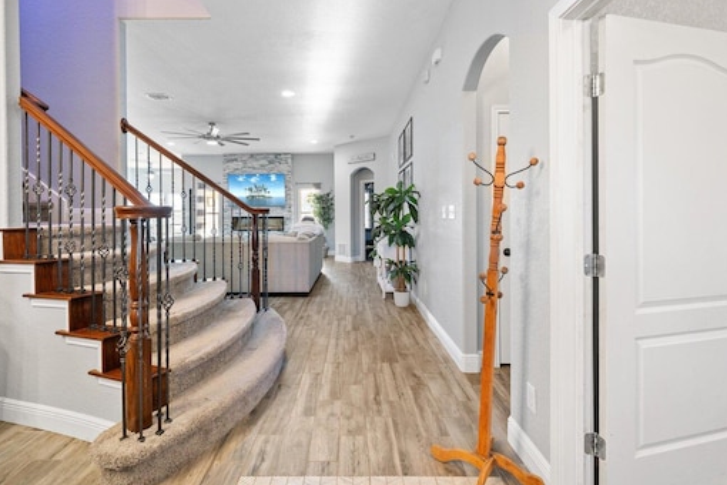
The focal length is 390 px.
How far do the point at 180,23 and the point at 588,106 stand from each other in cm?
353

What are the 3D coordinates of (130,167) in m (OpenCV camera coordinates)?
(-7.47, -2.41, 12.09)

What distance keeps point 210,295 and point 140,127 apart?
6123mm

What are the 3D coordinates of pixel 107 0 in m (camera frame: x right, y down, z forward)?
(-2.31, -2.18, 3.31)

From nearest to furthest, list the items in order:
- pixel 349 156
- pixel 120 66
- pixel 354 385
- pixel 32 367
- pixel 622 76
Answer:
pixel 622 76
pixel 32 367
pixel 354 385
pixel 120 66
pixel 349 156

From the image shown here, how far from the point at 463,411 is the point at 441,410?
14 centimetres

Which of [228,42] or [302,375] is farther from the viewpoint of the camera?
[228,42]

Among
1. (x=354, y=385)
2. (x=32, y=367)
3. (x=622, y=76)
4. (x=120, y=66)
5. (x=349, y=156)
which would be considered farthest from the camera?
(x=349, y=156)

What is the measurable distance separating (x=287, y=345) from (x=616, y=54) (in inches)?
125

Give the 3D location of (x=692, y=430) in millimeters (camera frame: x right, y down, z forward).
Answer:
(1353, 768, 1727)

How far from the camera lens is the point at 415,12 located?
3.24 meters

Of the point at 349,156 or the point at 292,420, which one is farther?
the point at 349,156

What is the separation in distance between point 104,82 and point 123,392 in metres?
2.99

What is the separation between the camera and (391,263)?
5.21 m

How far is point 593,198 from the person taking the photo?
161 cm

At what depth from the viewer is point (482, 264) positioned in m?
3.15

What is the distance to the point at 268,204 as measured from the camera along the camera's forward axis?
10.9 metres

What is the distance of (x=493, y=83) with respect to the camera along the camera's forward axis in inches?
123

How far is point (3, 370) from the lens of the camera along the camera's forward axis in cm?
228

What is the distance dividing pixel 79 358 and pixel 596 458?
2538 millimetres

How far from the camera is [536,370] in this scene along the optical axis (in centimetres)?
188

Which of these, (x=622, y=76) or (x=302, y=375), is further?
(x=302, y=375)

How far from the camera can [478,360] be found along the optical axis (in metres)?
3.13
